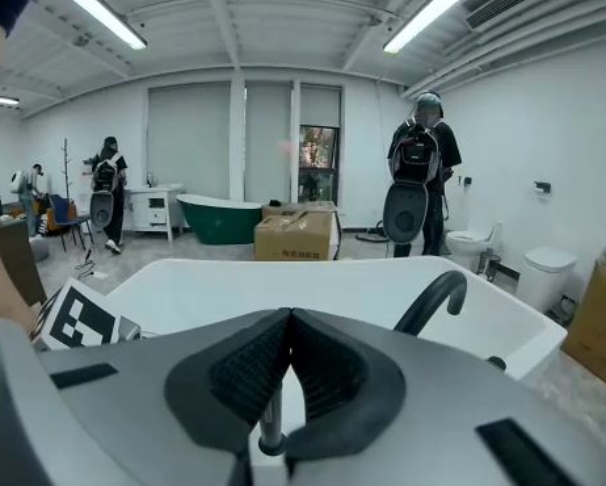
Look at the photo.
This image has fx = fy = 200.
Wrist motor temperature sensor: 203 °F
> How far into the scene is point (281, 195), counting from the camera?
Approx. 3.10 m.
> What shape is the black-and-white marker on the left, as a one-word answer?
Square
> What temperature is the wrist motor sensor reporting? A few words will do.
203 °F
> Compute the norm of the vector from point (370, 138) to point (189, 212).
Approx. 2.92 m.
> Estimate depth: the tub located at (312, 287).
Approx. 0.91 m.
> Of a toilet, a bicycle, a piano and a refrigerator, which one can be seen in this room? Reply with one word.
Toilet
> Can you measure the tub located at (312, 287) to point (395, 59)?
Approx. 3.28 m.
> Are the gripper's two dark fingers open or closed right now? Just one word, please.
Closed
